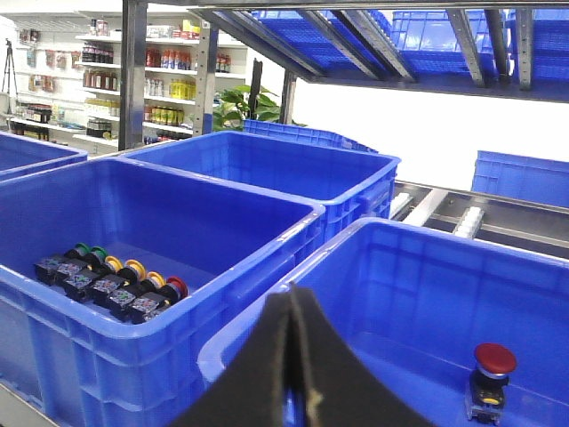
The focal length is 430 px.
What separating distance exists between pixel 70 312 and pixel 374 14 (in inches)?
39.11

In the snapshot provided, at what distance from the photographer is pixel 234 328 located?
0.973 ft

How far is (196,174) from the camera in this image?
2.052 ft

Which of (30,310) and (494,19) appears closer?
(30,310)

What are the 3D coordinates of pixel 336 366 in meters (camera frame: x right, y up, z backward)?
(0.009, -0.029, -0.078)

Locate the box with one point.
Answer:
(240, 334)

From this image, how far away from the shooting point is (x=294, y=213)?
0.53 m

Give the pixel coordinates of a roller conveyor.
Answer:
(462, 214)

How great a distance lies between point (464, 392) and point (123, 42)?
1.18m

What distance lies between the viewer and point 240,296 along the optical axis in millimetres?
367

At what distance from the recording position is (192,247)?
25.68 inches

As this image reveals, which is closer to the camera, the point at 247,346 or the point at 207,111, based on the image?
the point at 247,346

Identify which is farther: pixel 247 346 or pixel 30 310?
pixel 30 310

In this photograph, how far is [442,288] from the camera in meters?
0.47

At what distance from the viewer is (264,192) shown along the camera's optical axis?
21.91 inches

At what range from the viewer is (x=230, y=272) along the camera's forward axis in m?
0.36

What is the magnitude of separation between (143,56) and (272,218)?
896 millimetres

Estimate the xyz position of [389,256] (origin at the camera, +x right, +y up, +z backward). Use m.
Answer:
(0.114, -0.059, -0.490)

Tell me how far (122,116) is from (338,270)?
3.325ft
